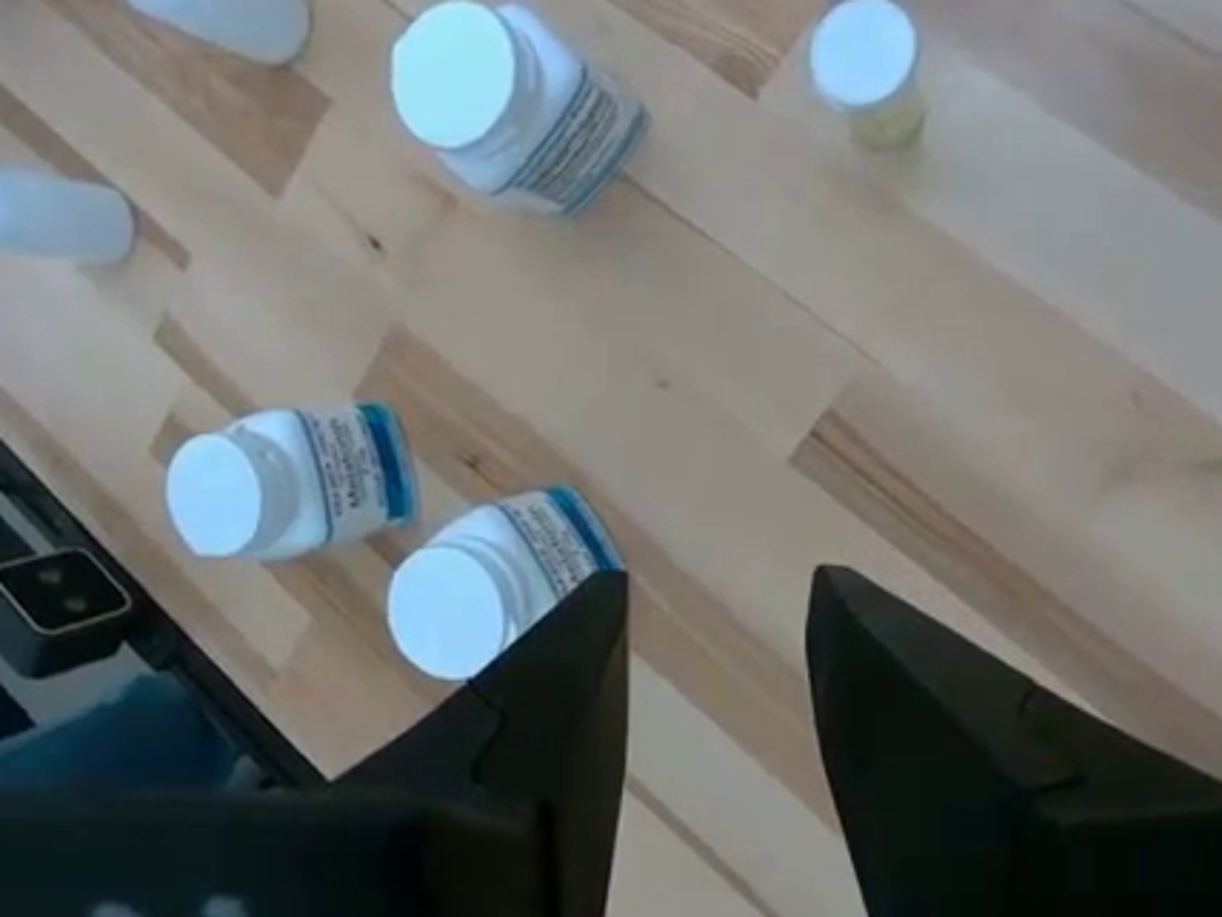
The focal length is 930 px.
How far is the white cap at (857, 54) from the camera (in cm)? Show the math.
Physical span ≈ 2.7 cm
Opposite edges: (809, 54), (917, 54)
Span in pixels = 917 - 809 = 108 px
Distance = focal length · physical span / span in pixels = 930 · 2.7 / 108 = 23.2 cm
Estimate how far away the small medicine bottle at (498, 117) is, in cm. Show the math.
Physical span ≈ 4.8 cm
Opposite edges: (455, 171), (561, 40)
Span in pixels = √((561 - 455)² + (171 - 40)²) = 169 px
Distance = focal length · physical span / span in pixels = 930 · 4.8 / 169 = 26.4 cm
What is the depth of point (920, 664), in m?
0.079
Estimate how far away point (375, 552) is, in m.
0.374
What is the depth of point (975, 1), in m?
0.277
